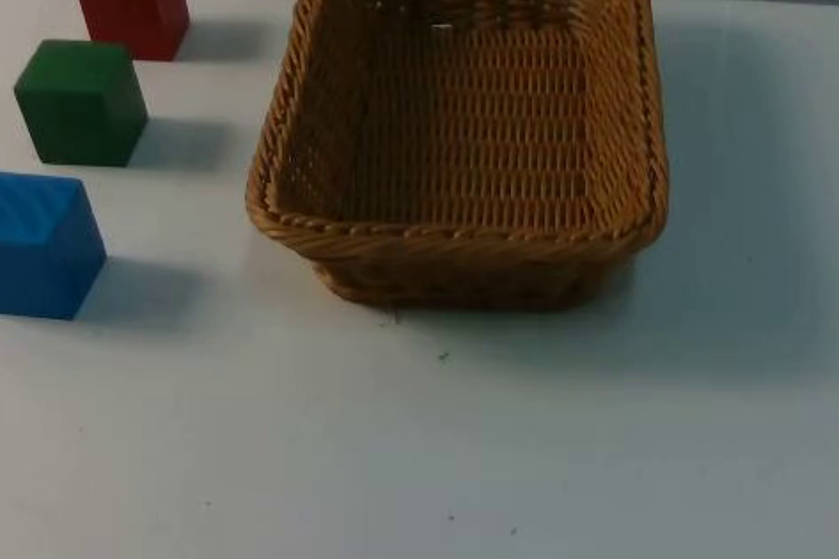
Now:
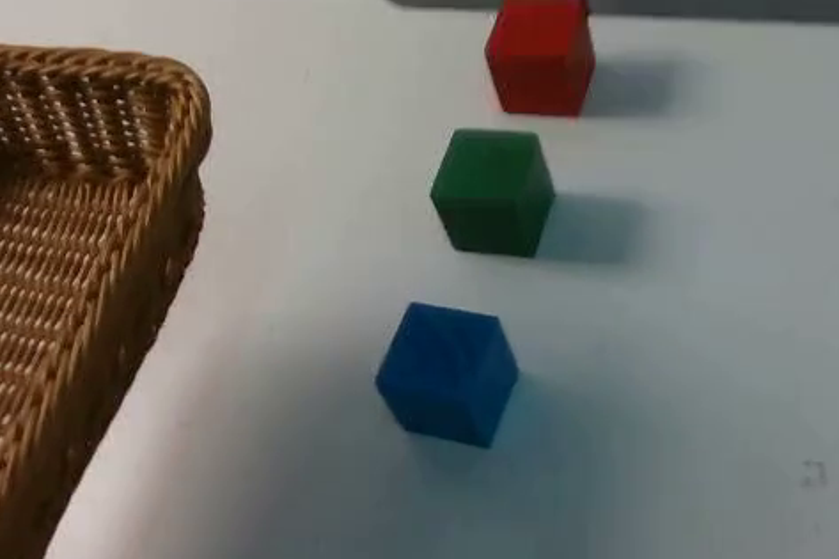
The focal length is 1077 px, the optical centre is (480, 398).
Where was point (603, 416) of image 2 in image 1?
[196, 287]
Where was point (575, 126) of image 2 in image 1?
[169, 66]
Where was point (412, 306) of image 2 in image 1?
out of view
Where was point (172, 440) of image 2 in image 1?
out of view
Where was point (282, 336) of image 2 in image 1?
out of view
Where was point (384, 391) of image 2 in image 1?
out of view
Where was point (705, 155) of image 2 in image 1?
hidden
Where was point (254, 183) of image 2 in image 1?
out of view
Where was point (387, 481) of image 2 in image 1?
out of view
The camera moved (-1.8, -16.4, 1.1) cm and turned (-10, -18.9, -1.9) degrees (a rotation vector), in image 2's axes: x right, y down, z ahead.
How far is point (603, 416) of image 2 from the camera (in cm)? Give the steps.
In image 1: (196, 287)
Lens distortion: small
Corrected for the turn = (196, 287) rotated by (10, 18.9, 1.9) degrees = (562, 93)
Shift in y = 93 − 416 = -323 px
Pixels from centre = 93 − 398 = -305 px
Depth = (focal length × move down − pixels from centre × move ahead) / shift = (1077 × (-16.4) − (-305) × 1.1) / (-323) = (-17662.8 − (-335.5)) / (-323) = -17327.3 / (-323) = 53.6 cm
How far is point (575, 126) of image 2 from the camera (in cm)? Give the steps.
In image 1: (169, 66)
Lens distortion: small
Corrected for the turn = (169, 66) rotated by (10, 18.9, 1.9) degrees = (539, -142)
Shift in y = -142 − 126 = -268 px
Pixels from centre = -142 − 398 = -540 px
Depth = (focal length × move down − pixels from centre × move ahead) / shift = (1077 × (-16.4) − (-540) × 1.1) / (-268) = (-17662.8 − (-594)) / (-268) = -17068.8 / (-268) = 63.7 cm
